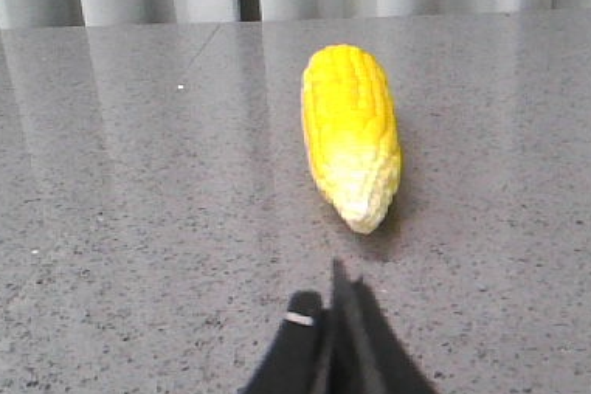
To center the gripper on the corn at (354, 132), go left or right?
right
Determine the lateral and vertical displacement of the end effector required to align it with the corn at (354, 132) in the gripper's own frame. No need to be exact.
0.01 metres to the right, 0.05 metres down
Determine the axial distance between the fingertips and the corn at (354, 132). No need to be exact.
0.23 metres
